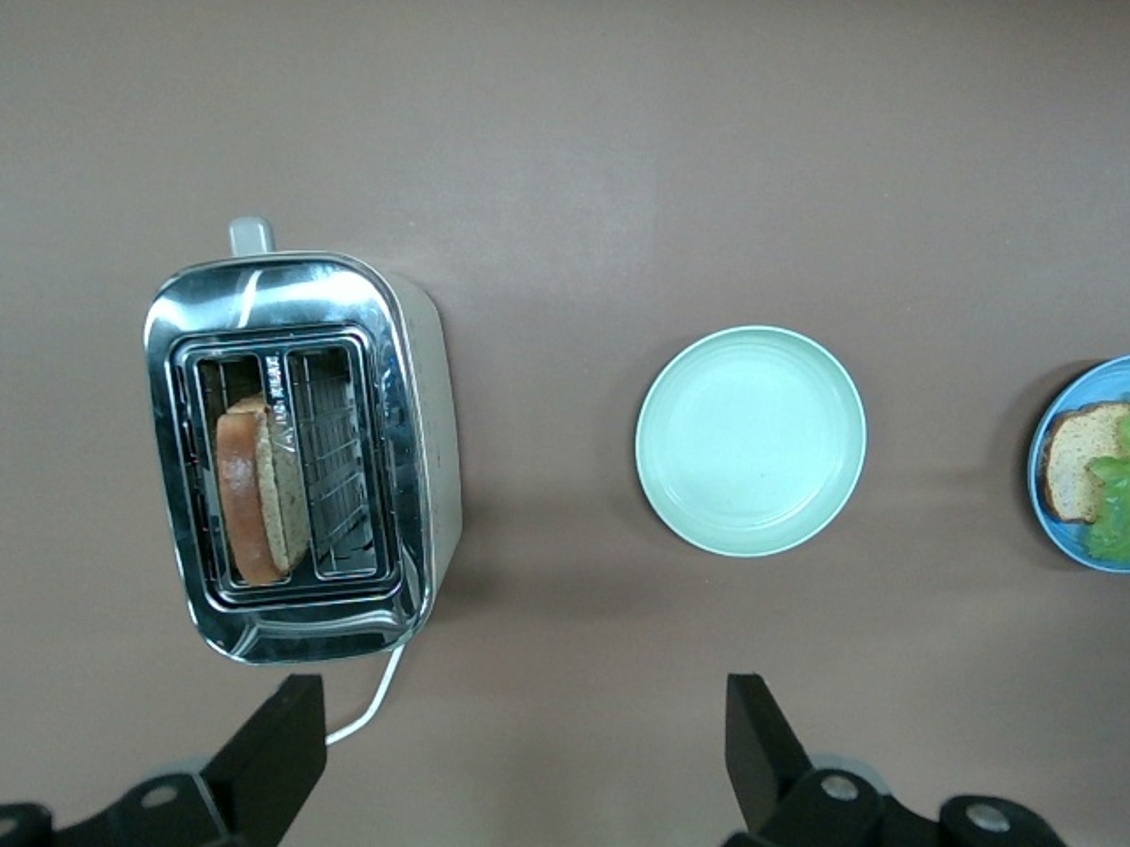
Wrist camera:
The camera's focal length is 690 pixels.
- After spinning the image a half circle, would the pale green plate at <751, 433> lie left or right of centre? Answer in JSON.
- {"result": "left"}
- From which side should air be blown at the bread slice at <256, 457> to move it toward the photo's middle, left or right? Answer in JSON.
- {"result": "left"}
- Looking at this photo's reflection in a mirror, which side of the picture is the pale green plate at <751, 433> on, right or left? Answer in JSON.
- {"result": "left"}
